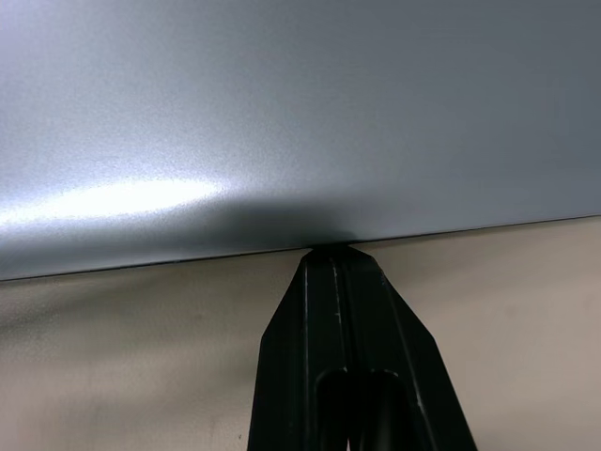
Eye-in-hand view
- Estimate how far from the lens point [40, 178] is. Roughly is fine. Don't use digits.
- Eight centimetres.
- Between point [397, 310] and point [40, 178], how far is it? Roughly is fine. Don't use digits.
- Eight centimetres.
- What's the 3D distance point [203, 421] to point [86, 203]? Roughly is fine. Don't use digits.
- Seven centimetres.
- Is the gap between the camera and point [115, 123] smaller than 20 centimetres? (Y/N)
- Y.
